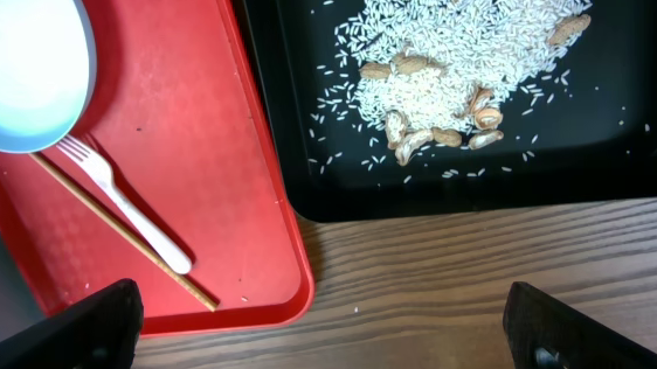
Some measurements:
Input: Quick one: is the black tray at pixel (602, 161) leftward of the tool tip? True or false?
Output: False.
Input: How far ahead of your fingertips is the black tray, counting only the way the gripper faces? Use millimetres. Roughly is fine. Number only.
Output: 168
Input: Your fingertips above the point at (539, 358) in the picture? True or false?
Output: True.
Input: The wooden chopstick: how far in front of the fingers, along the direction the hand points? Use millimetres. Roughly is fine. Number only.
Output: 232
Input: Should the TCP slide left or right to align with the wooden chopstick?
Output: left
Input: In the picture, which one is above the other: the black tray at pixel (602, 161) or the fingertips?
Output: The black tray at pixel (602, 161).
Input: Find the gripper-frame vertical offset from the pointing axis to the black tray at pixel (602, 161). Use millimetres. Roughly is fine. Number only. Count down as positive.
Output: 39
